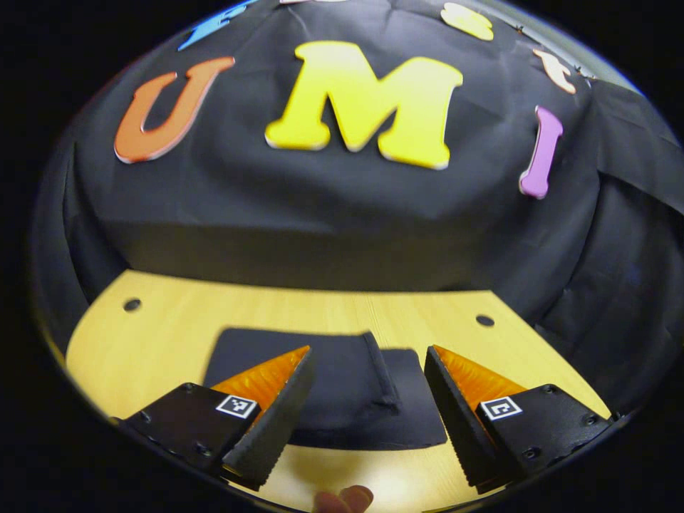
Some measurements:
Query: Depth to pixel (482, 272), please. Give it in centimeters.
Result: Somewhere near 54.3 cm.
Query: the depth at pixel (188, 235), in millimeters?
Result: About 411 mm from the camera.
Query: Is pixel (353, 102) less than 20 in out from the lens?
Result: Yes
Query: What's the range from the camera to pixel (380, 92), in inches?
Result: About 12.3 in.
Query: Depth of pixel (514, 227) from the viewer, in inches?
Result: Close to 18.6 in.
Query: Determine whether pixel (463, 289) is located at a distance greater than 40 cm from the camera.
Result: Yes
